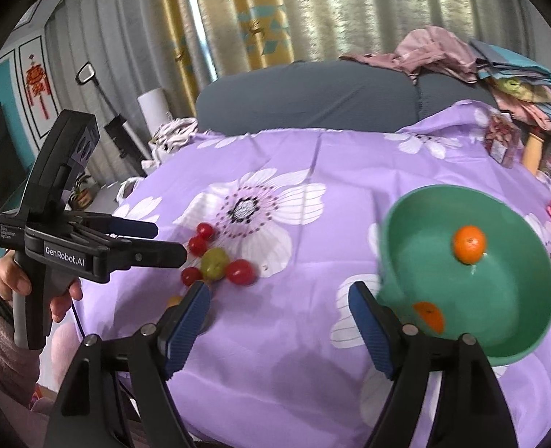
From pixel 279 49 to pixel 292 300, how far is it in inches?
43.95

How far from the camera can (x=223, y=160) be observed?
527 mm

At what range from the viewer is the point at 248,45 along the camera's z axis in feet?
2.80

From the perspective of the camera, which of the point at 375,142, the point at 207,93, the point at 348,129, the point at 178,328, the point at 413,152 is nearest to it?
the point at 178,328

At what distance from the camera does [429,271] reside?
0.20 m

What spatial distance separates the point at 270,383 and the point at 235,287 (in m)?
0.13

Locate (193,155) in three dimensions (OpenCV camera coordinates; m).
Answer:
(-0.244, -0.203, 0.611)

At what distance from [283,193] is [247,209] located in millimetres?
60

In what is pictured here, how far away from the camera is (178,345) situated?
7.2 cm

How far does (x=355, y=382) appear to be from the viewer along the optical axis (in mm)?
126

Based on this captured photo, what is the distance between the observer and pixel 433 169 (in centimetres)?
32.8

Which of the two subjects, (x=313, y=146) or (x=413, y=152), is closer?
(x=413, y=152)

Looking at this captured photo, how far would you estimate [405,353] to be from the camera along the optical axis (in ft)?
0.19

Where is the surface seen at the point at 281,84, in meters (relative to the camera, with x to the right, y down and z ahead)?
(0.015, -0.439, 0.603)

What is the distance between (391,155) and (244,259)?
368 millimetres

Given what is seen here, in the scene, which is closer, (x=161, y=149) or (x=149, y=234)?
(x=149, y=234)

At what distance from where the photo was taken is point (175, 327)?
0.07m
